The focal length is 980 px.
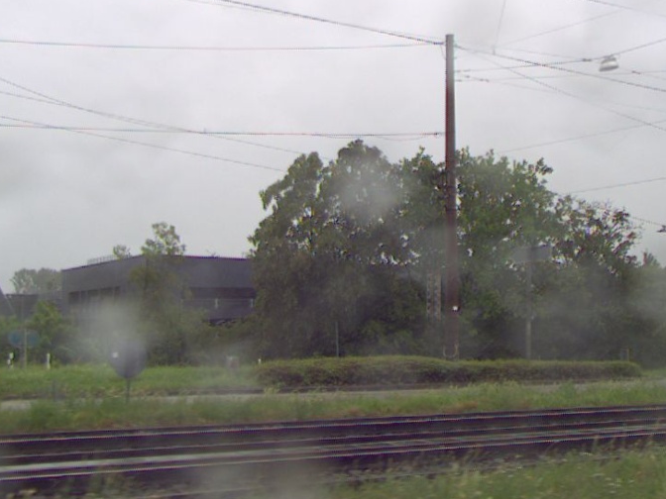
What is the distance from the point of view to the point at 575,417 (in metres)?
14.3

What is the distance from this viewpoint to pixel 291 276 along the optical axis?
49.4m

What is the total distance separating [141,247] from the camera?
58709 mm

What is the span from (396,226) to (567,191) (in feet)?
33.9

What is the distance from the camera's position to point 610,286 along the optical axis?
54.3 m

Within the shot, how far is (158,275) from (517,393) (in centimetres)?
4618

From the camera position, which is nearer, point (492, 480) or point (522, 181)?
point (492, 480)

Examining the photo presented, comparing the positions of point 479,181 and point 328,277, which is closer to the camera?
point 328,277

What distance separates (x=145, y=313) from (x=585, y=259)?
26.6 m

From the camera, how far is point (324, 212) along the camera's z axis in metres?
54.2

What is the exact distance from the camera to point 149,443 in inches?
422

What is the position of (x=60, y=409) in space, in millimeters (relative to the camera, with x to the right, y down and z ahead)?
(-3655, 2065, 12885)

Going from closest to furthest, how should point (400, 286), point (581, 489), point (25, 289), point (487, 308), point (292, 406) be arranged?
point (581, 489)
point (292, 406)
point (25, 289)
point (487, 308)
point (400, 286)

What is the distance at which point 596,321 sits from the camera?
51005mm

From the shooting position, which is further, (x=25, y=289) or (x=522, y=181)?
(x=522, y=181)

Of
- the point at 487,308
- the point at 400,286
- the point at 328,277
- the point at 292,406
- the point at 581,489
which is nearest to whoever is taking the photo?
the point at 581,489

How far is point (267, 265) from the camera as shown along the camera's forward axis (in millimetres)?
49867

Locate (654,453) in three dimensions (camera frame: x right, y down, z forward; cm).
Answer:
(279, 171, 844)

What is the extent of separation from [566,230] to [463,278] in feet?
21.8

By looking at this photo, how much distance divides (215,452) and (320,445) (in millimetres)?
1297

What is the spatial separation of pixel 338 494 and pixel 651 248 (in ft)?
171

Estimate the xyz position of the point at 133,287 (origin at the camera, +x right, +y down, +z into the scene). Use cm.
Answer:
(-1251, 229, 6060)

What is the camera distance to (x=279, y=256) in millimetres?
49720
